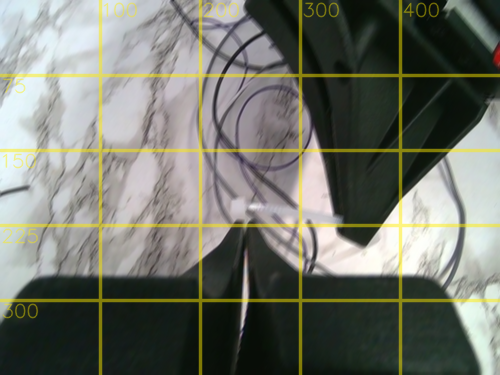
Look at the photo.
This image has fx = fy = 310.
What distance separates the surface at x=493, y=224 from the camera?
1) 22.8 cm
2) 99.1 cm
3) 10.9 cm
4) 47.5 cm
1)
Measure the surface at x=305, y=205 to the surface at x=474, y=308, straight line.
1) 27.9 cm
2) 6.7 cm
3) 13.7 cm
3)
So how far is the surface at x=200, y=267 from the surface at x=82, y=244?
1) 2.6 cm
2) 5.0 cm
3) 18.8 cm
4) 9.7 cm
3)
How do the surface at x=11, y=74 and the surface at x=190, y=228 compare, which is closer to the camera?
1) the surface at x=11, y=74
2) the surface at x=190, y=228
2)
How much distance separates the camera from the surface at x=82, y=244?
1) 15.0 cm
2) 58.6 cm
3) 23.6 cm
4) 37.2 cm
3)
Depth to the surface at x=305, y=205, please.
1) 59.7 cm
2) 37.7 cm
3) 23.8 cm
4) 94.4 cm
3)
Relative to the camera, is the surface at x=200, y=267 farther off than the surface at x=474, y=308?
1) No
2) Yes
1)
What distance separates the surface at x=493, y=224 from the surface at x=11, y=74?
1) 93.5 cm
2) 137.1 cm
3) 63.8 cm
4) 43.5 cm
4)
